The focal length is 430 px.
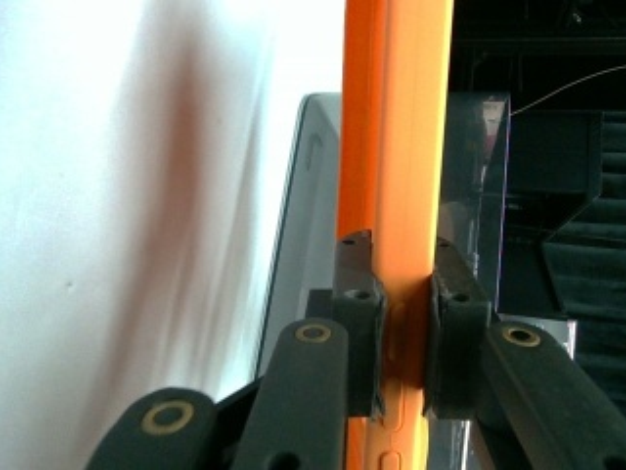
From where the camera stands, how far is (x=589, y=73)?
139.5cm

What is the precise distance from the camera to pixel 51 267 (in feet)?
0.305

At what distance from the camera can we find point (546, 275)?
1706mm

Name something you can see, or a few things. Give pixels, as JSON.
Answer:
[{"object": "box wall", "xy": [313, 226]}, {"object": "case", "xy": [398, 196]}]

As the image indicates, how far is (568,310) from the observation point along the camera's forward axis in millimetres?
2078

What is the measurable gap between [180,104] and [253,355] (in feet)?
0.358

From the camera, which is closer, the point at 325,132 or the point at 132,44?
the point at 132,44

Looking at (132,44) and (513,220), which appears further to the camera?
(513,220)

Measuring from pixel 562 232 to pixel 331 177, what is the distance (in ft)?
7.438

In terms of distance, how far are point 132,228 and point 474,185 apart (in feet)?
0.435

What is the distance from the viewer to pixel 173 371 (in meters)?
0.134

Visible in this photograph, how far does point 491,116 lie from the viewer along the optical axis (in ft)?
0.594

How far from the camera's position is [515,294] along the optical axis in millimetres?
1628

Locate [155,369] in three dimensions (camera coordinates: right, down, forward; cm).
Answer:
(-4.5, 3.9, 12.6)

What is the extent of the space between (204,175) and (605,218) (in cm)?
249.0

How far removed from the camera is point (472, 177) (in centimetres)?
17.7

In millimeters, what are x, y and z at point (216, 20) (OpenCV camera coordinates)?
(-31, -69, 140)

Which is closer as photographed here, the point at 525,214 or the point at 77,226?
the point at 77,226
